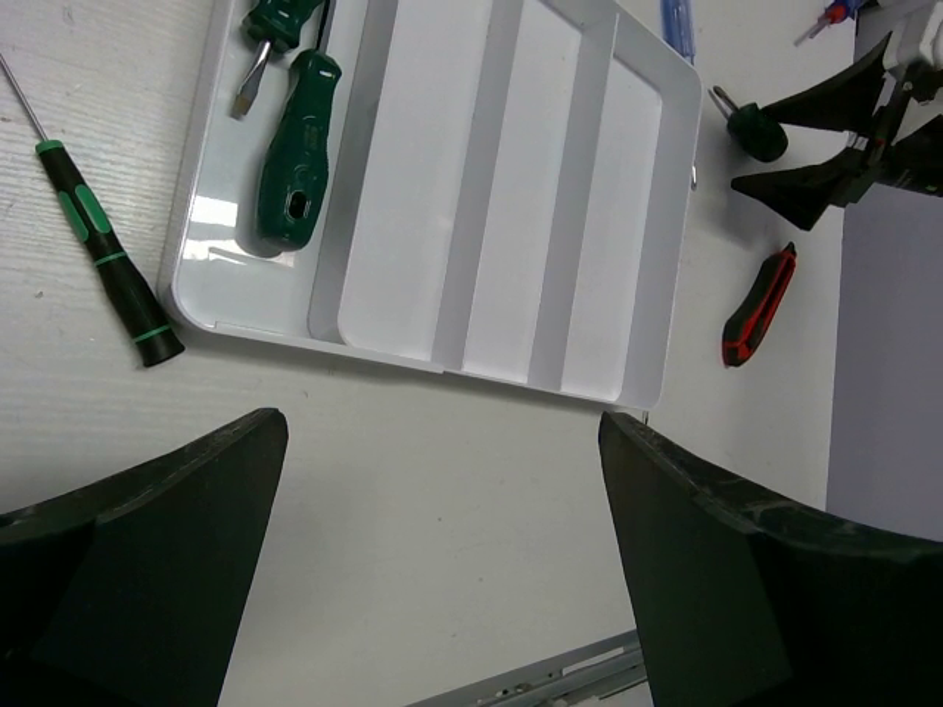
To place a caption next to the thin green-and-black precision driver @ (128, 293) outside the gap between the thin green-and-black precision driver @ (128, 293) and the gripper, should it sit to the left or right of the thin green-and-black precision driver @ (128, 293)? left
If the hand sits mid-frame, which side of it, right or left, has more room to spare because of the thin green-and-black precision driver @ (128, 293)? right
